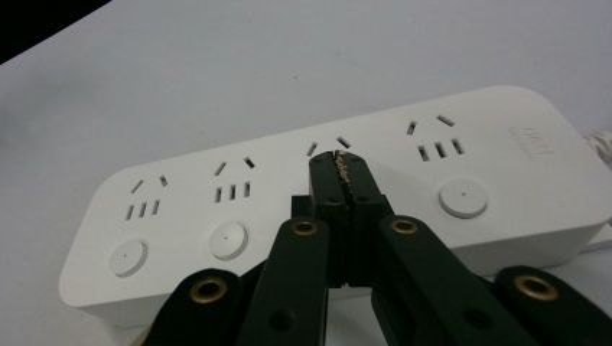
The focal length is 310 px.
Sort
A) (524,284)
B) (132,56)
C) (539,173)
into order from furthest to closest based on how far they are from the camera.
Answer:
(132,56)
(539,173)
(524,284)

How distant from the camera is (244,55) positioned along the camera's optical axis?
26.5cm

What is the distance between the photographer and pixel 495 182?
10.5 centimetres

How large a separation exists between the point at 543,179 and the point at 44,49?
535 millimetres

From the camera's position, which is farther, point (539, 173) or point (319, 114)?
point (319, 114)

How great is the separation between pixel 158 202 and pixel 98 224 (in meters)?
0.03

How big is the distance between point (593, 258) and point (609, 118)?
7.4cm

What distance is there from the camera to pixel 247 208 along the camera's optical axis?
0.12 meters

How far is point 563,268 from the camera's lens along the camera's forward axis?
0.11 m

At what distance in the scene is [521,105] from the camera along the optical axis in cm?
12.2

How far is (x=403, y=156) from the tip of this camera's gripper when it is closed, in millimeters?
32

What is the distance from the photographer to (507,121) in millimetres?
119

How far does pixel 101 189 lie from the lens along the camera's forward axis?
150 mm

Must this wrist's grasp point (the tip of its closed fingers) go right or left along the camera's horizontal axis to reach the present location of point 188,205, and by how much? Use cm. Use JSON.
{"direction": "left", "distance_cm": 5.7}

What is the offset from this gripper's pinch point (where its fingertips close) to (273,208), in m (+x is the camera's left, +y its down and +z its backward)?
(0.021, 0.007, -0.006)

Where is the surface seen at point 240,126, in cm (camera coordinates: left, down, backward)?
(4.2, -3.0, -20.3)

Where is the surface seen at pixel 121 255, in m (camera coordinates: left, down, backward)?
(0.071, 0.032, -0.120)

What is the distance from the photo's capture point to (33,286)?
0.16 metres

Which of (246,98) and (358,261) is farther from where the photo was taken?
(246,98)

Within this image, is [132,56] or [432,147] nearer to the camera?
[432,147]

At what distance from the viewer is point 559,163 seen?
0.10 meters

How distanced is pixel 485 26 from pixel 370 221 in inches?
8.04

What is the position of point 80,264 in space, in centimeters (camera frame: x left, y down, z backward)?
(9.0, 3.7, -12.5)

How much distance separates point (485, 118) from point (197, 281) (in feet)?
0.39

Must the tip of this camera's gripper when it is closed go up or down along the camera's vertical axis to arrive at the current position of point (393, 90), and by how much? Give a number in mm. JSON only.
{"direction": "up", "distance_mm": 57}

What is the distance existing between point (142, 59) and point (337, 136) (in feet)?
0.87

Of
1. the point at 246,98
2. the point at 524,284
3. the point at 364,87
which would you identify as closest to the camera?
the point at 524,284
